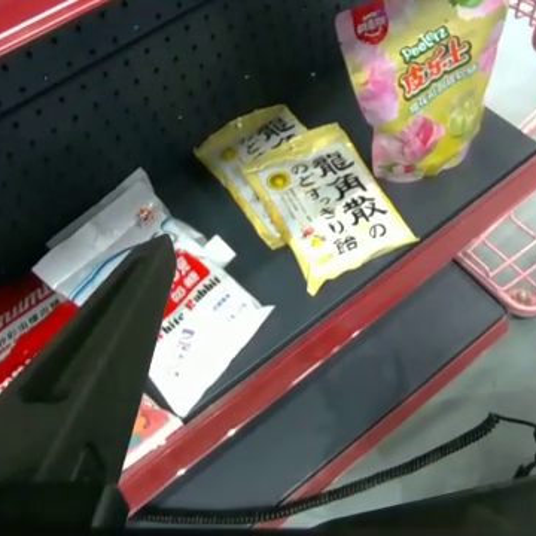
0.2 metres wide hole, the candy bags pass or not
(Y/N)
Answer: Y
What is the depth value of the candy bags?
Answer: roughly 0.537 metres
